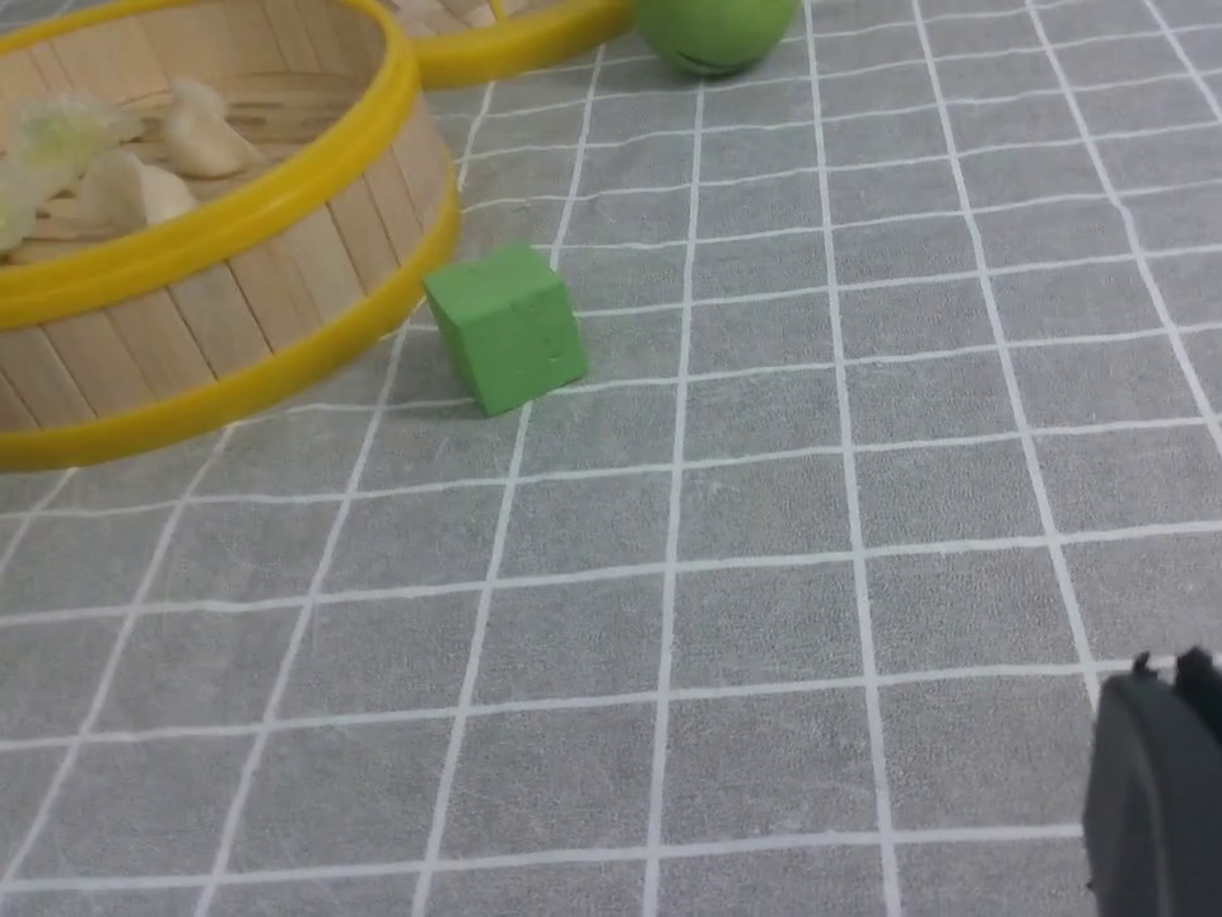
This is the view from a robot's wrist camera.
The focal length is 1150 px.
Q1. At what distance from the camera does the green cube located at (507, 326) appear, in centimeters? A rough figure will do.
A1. It's 34 centimeters away.

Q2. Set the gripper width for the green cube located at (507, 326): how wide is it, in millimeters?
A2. Maybe 39 millimeters.

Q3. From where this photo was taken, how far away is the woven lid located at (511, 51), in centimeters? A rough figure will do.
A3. Roughly 54 centimeters.

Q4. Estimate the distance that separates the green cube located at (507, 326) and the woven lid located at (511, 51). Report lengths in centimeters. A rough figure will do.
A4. The distance is about 26 centimeters.

